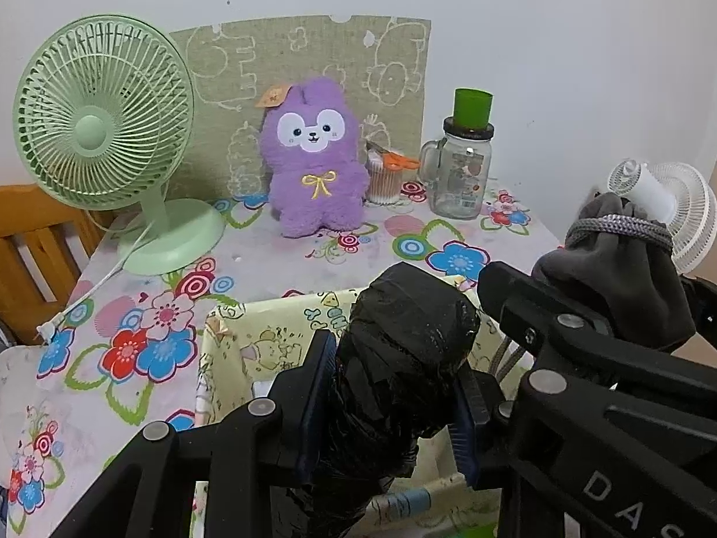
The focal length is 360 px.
Does the purple plush toy surpass 5.6 centimeters in width? True or false?
true
How far away from the viewer does the green cup at column 473, row 108 sit in centimetres?
43.8
Compare the cotton-swab cup at column 384, row 179 with the pouch: which one is closer to the camera?
pouch
Work out how far the green desk fan is from the camera's viewpoint. In centimetres, please.
23.9
